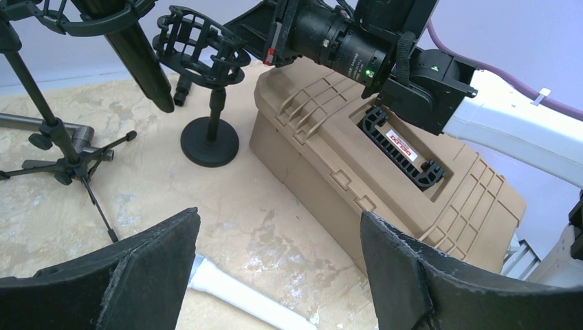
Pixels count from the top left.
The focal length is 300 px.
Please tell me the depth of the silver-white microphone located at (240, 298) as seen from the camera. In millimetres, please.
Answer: 434 mm
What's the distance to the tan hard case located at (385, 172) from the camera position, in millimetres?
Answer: 402 mm
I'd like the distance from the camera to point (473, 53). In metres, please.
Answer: 0.700 m
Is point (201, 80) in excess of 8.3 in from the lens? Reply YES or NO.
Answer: YES
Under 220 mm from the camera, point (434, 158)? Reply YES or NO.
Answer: NO
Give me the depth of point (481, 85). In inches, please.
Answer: 11.2 in
